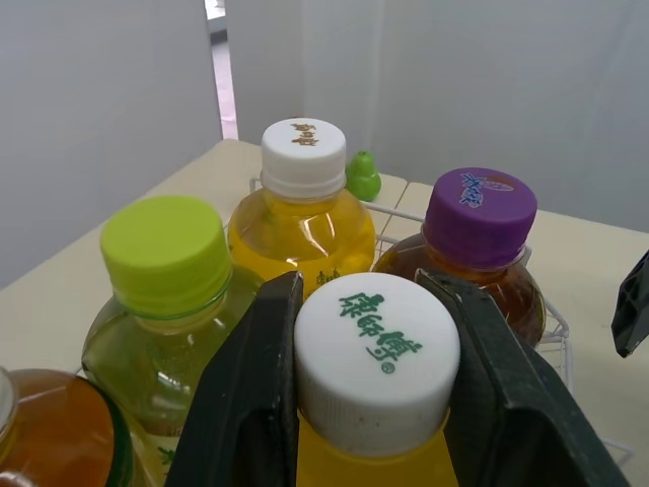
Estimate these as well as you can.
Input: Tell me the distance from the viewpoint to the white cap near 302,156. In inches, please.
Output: 5.4 in
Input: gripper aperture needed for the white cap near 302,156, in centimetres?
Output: 3.0 cm
